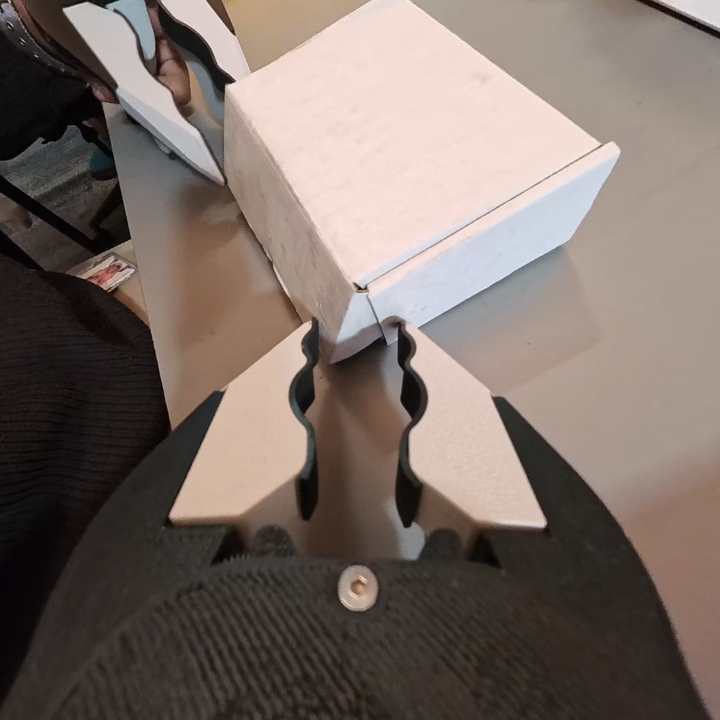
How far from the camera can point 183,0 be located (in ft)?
0.624

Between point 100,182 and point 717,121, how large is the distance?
1.975 m

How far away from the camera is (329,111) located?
0.151m

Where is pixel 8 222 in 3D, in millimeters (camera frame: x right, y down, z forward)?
(-1456, -575, 1393)

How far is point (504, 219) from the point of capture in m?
0.122

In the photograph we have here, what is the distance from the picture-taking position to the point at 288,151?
0.147 m

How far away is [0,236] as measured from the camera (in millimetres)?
358

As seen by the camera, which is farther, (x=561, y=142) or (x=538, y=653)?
(x=561, y=142)

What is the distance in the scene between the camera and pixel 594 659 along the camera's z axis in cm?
4.4

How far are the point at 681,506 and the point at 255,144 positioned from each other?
0.755ft

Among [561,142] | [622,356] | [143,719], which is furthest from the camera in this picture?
[622,356]

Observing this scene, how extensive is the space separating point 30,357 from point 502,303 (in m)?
0.304

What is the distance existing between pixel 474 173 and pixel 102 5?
0.230 meters

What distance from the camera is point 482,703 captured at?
4.1cm

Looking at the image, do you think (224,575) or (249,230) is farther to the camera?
(249,230)

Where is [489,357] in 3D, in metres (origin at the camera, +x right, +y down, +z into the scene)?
(0.061, -0.002, 0.159)

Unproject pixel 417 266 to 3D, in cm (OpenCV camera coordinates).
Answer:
(2.1, -3.4, 12.1)

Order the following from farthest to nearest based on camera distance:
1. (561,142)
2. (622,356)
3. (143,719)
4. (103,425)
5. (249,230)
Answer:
(103,425) → (249,230) → (622,356) → (561,142) → (143,719)

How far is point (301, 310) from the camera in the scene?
0.175 metres

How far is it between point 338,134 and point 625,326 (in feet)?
0.500

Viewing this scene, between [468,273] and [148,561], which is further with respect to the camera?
[468,273]

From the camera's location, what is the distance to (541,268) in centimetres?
16.8

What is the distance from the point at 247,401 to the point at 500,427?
0.065 m
